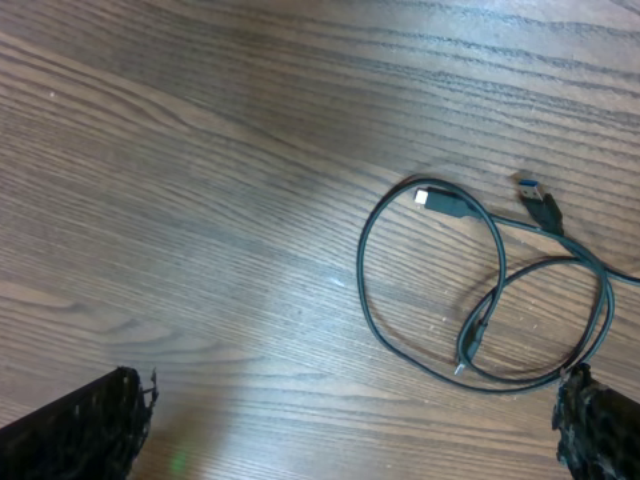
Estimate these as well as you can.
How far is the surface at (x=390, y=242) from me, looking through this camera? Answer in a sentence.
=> I'd estimate 27.2 centimeters.
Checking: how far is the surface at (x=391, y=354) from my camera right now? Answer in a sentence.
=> That's 31.4 centimeters.
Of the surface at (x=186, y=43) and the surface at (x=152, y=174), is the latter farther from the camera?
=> Yes
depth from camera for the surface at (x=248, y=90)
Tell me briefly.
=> 23.9 centimeters from the camera.
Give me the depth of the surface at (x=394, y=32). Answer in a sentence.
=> It's roughly 21.8 centimeters from the lens.
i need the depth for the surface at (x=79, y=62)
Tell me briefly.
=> About 24.1 centimeters from the camera.
